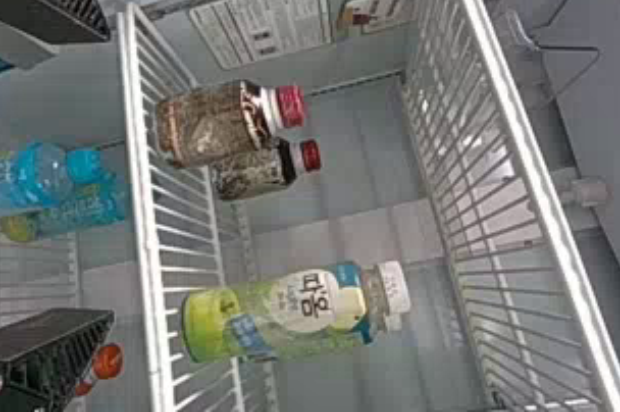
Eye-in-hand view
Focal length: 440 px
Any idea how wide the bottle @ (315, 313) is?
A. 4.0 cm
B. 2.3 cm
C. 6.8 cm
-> C. 6.8 cm
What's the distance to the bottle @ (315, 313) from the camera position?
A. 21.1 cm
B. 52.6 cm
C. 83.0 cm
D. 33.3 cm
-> D. 33.3 cm
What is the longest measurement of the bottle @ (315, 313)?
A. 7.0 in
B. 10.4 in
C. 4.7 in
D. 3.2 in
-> A. 7.0 in
